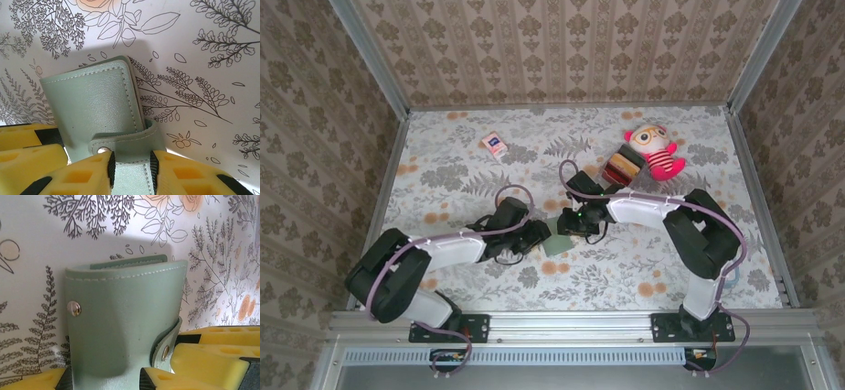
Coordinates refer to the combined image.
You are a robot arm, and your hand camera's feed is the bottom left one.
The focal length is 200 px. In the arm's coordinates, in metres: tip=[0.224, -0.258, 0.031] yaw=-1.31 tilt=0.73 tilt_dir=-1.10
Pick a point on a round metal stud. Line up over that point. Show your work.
Round metal stud: pixel (73, 308)
Going straight down, the gripper lands at: (104, 374)
Offset right in the image ≈ -0.010 m
Offset up in the image ≈ 0.035 m
Image right, in the arm's axes = (cos(yaw), sin(yaw)) = (cos(-1.31), sin(-1.31)) = (0.258, -0.966)
Image up, in the arm's axes = (-sin(yaw), cos(yaw)) = (0.966, 0.258)
Move = offset right × image right + offset up × image up = -0.010 × (0.258, -0.966) + 0.035 × (0.966, 0.258) = (0.031, 0.019) m
Target = tip + move = (0.224, -0.258) + (0.031, 0.019) = (0.255, -0.239) m
Length of the move = √(0.031² + 0.019²) = 0.036 m
Already lined up (within 0.02 m)? 0.036 ≥ 0.02, so no
